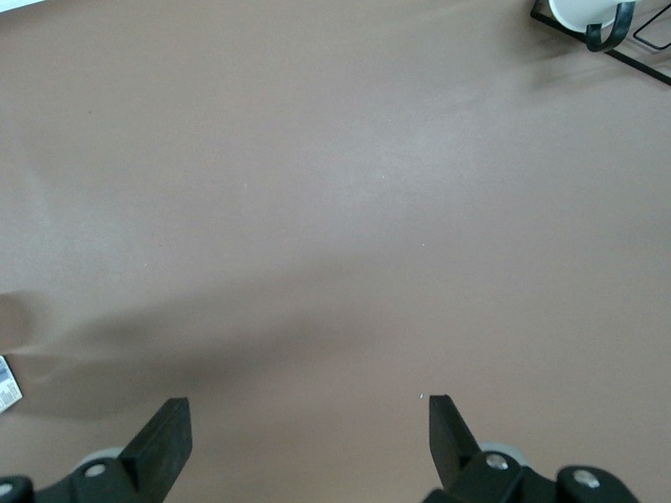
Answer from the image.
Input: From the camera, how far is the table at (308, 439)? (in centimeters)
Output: The depth is 62.1 centimeters.
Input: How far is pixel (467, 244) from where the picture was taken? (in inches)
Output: 22.8 inches from the camera.
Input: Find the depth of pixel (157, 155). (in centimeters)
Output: Around 57.7 centimeters.
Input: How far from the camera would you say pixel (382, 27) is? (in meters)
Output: About 0.547 meters.
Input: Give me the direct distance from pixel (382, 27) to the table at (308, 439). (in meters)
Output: About 0.607 meters.
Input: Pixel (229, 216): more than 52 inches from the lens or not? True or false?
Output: False.
